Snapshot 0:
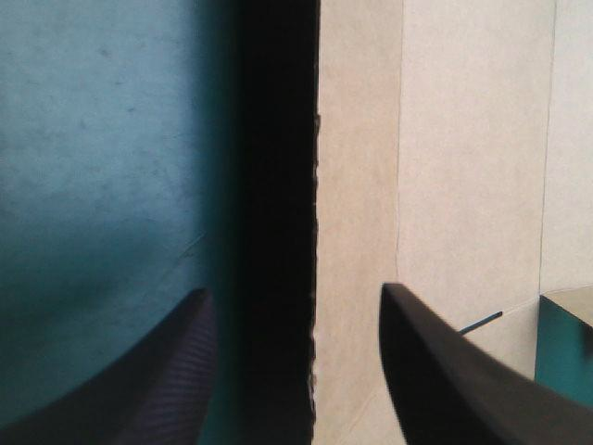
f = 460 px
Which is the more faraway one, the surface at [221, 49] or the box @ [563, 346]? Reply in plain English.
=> Out of the surface at [221, 49] and the box @ [563, 346], the one further from the camera is the box @ [563, 346].
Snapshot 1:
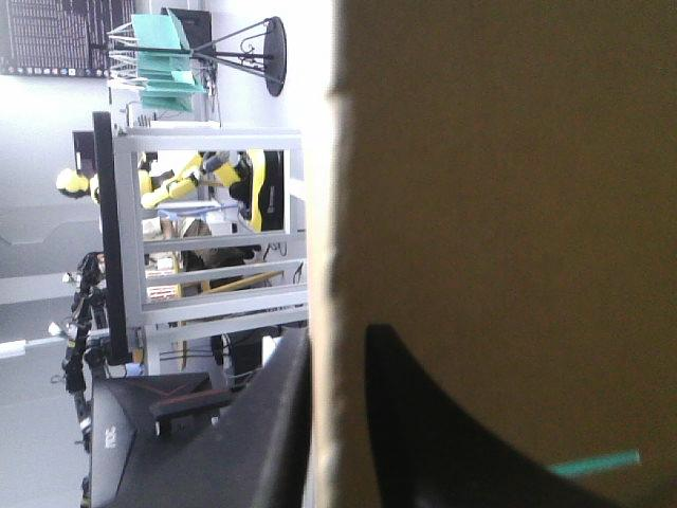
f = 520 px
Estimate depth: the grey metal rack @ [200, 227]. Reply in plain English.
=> Measured from the camera, the grey metal rack @ [200, 227] is 2852 mm away.
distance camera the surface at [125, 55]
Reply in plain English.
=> The surface at [125, 55] appears at a camera distance of 2463 mm.
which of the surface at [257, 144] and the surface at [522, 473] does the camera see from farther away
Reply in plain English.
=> Out of the surface at [257, 144] and the surface at [522, 473], the one further from the camera is the surface at [257, 144].
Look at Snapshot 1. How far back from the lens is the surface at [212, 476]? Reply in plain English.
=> Judging by eye, the surface at [212, 476] is 65 mm from the camera.
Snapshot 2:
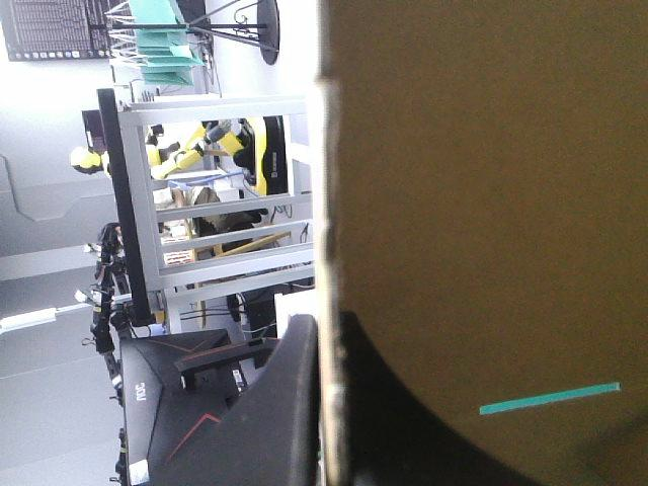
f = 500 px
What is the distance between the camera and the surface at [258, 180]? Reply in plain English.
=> The surface at [258, 180] lies at roughly 2587 mm from the camera.
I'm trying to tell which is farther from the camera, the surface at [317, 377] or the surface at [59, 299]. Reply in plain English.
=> Ranking the surface at [317, 377] and the surface at [59, 299] by depth, the farther comes out as the surface at [59, 299].
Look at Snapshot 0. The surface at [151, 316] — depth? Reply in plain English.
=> Judging by eye, the surface at [151, 316] is 167 mm from the camera.
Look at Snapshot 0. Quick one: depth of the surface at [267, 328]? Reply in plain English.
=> The estimated depth of the surface at [267, 328] from the camera is 201 mm.
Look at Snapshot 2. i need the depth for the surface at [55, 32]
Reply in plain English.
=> The distance between the lens and the surface at [55, 32] is 3537 mm.
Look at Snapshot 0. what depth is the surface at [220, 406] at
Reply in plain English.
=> Measured from the camera, the surface at [220, 406] is 189 mm away.
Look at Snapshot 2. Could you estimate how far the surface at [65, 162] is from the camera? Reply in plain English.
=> From where the picture was taken, the surface at [65, 162] is about 3817 mm away.
